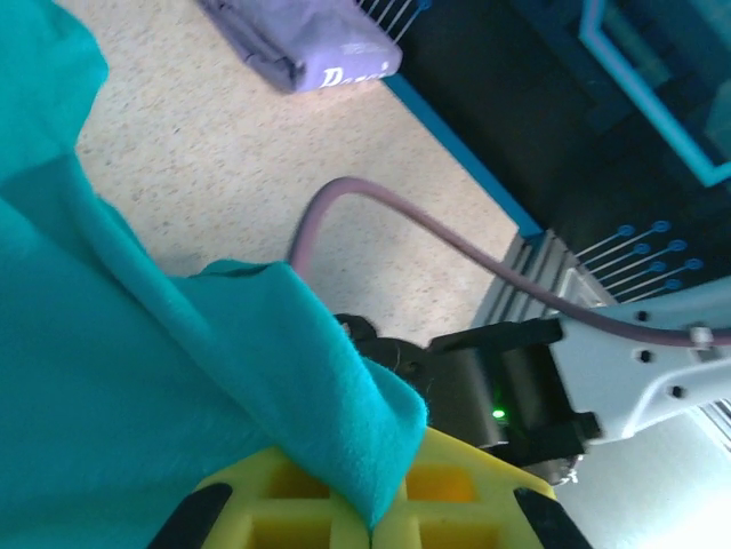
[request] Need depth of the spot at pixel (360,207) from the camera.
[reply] 0.496m.
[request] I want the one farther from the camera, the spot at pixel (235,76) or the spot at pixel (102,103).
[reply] The spot at pixel (235,76).
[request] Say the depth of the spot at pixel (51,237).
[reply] 0.200m.
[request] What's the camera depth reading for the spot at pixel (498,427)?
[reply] 0.160m.
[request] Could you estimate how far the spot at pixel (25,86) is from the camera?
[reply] 0.334m.
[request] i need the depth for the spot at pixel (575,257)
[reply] 0.693m.
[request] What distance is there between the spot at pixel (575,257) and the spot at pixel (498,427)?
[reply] 0.607m.
